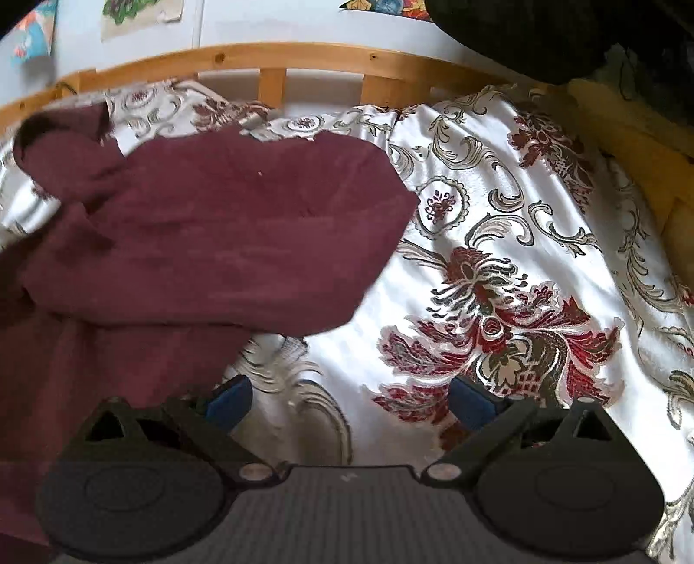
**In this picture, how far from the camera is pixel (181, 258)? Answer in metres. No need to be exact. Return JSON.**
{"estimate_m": 0.22}

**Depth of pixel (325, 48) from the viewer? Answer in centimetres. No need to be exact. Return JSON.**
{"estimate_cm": 44}

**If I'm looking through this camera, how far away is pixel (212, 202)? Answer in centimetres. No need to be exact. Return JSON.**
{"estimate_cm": 30}

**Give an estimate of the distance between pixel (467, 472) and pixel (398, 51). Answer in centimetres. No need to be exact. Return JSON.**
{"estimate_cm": 67}

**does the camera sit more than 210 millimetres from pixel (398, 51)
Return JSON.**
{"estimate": true}

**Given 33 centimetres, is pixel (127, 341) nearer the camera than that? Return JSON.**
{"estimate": true}

